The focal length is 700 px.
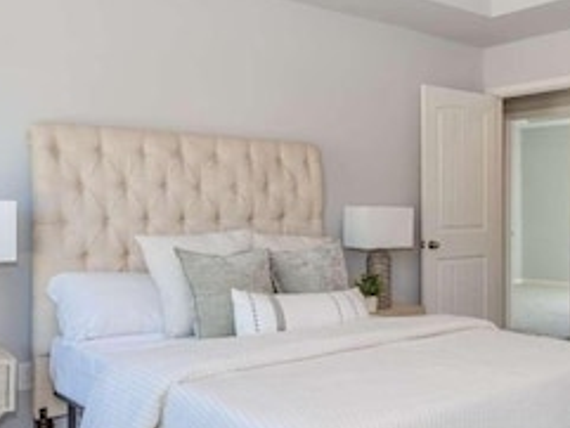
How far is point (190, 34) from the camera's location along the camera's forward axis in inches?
163

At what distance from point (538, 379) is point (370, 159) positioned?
2.71m

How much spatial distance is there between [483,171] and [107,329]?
3091 mm

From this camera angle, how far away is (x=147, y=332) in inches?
132

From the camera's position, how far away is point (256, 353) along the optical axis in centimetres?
263

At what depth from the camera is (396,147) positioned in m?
4.93

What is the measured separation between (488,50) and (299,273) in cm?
289

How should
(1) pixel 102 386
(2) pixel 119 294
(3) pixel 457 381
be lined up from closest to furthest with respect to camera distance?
1. (3) pixel 457 381
2. (1) pixel 102 386
3. (2) pixel 119 294

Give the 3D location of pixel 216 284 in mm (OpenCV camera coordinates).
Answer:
(-282, 316, 3247)

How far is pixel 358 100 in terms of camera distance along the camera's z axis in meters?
4.75

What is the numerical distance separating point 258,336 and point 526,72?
327cm

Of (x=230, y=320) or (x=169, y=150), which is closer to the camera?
(x=230, y=320)

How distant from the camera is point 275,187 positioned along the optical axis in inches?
167

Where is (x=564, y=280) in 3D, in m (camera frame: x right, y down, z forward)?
(4.24, 1.01, 10.11)

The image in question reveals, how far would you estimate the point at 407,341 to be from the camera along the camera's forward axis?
288cm

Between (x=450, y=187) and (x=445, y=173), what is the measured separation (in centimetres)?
11

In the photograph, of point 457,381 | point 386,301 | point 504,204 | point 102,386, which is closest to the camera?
point 457,381

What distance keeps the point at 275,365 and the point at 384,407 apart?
24.9 inches

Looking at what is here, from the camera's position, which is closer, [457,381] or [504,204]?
[457,381]

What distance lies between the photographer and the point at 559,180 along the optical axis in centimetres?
1022

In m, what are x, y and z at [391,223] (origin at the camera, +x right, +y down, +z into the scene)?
(0.70, 0.06, 4.46)

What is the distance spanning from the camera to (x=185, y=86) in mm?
4110

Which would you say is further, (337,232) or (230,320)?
(337,232)
